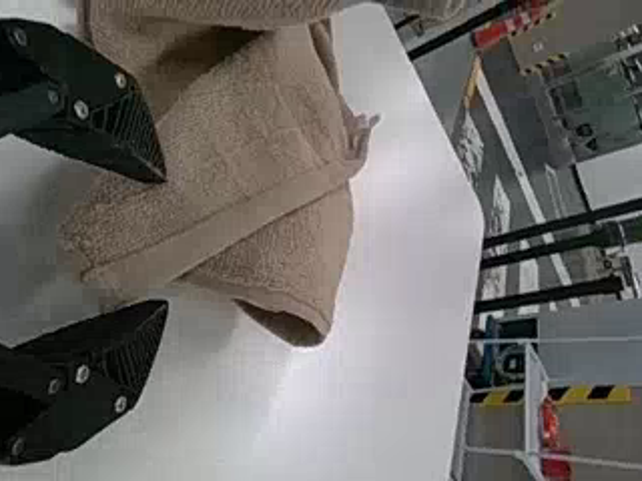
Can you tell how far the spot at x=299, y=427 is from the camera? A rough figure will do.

about 11 inches

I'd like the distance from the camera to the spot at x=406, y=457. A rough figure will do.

about 14 inches

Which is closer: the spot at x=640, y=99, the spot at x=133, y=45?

the spot at x=133, y=45

